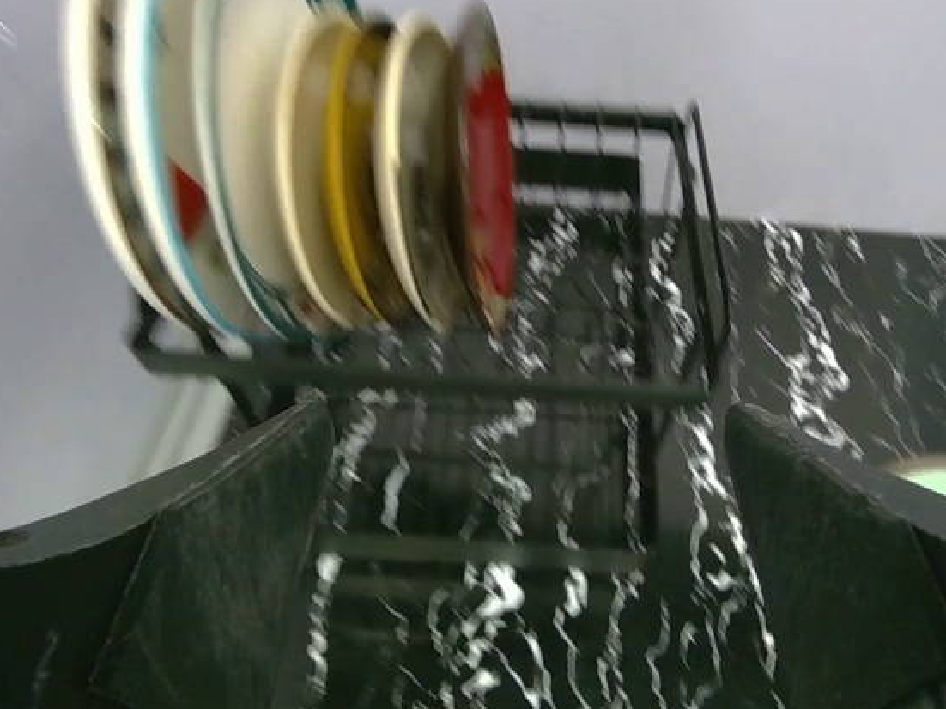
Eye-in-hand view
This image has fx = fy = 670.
1. is the gripper left of the cream plate @ (308, 60)? Answer yes or no.
No.
2. Which way across the photo must the red plate @ (479, 253) be dragged so that it reaches the cream plate @ (308, 60)? Answer right or left.
Left.
3. Considering only the image's vertical axis, to reach the red plate @ (479, 253), which way does the cream plate @ (308, 60) need to move?
Down.
